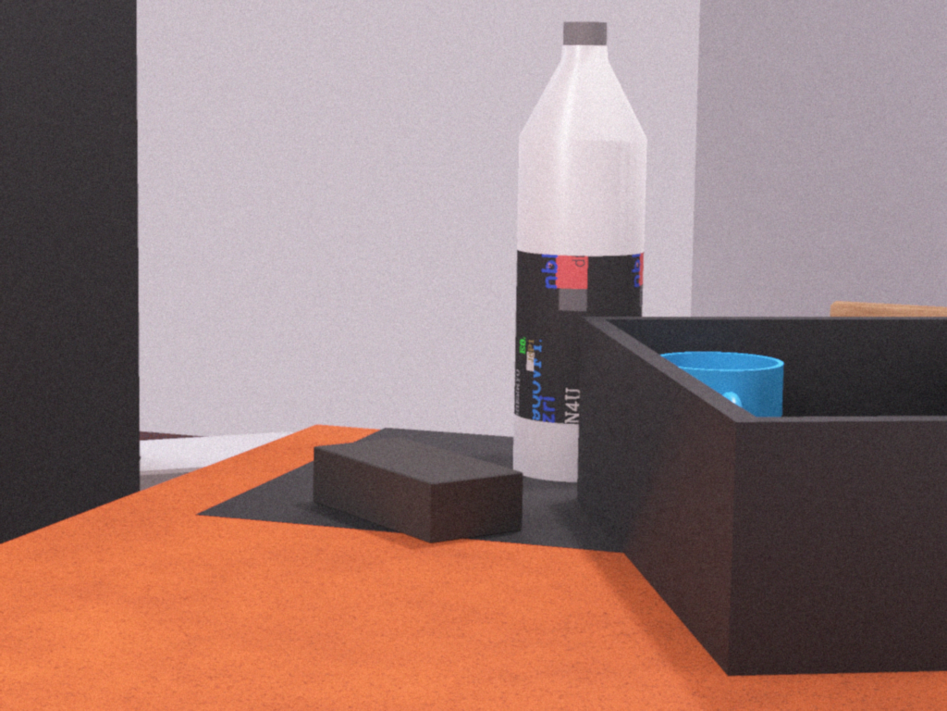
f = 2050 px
distance the bottle at <572, 242> to the surface at <33, 635>: 0.51m
distance the surface at <237, 619> to the box at <418, 489>: 0.20m
distance the surface at <910, 386> to the surface at <635, 333>: 0.19m
distance the surface at <686, 590> to the surface at <398, 434>: 0.56m
